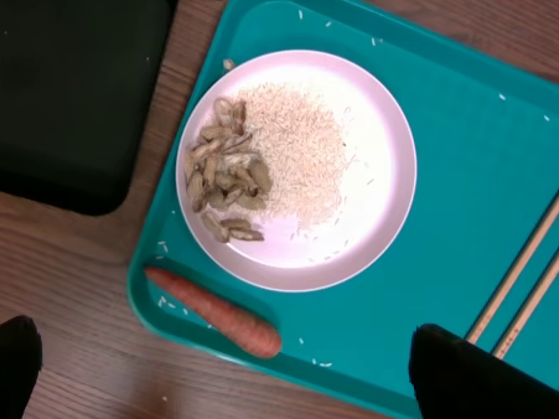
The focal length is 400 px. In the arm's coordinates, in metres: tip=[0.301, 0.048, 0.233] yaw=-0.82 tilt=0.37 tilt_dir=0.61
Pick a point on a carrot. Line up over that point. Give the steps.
Carrot: at (248, 331)
Going straight down, the gripper lands at: (211, 212)
Gap right in the picture ~ 0.030 m
Gap up in the picture ~ -0.094 m
Picture right, in the arm's axes = (cos(yaw), sin(yaw)) = (cos(-0.82), sin(-0.82)) = (0.682, -0.731)
Picture up, in the arm's axes = (-sin(yaw), cos(yaw)) = (0.731, 0.682)
Move = gap right * picture right + gap up * picture up = 0.030 * (0.682, -0.731) + (-0.094) * (0.731, 0.682) = (-0.048, -0.086) m
Goal = tip + move = (0.301, 0.048) + (-0.048, -0.086) = (0.253, -0.038) m
Distance to move = sqrt((-0.048)**2 + (-0.086)**2) = 0.098 m
Lined up to begin with (within 0.02 m)? 0.098 >= 0.02, so no
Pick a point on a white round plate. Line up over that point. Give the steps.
White round plate: at (306, 259)
Going straight down, the gripper lands at: (211, 212)
Gap right in the picture ~ 0.080 m
Gap up in the picture ~ -0.040 m
Picture right, in the arm's axes = (cos(yaw), sin(yaw)) = (cos(-0.82), sin(-0.82)) = (0.682, -0.731)
Picture up, in the arm's axes = (-sin(yaw), cos(yaw)) = (0.731, 0.682)
Move = gap right * picture right + gap up * picture up = 0.080 * (0.682, -0.731) + (-0.040) * (0.731, 0.682) = (0.025, -0.086) m
Goal = tip + move = (0.301, 0.048) + (0.025, -0.086) = (0.326, -0.038) m
Distance to move = sqrt(0.025**2 + (-0.086)**2) = 0.090 m
Lined up to begin with (within 0.02 m)? 0.090 >= 0.02, so no
